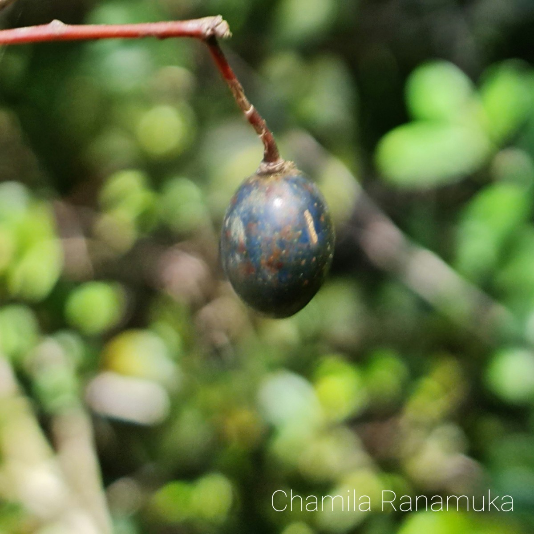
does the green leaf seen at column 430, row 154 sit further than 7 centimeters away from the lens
yes
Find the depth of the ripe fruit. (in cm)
Maybe 8.8 centimeters.
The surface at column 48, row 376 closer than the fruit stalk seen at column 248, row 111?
no
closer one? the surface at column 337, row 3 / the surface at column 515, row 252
The nearer one is the surface at column 515, row 252.
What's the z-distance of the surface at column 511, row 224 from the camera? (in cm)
It's roughly 13.4 centimeters from the lens.
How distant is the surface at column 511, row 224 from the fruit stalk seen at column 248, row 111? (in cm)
My estimate is 6.8 centimeters.
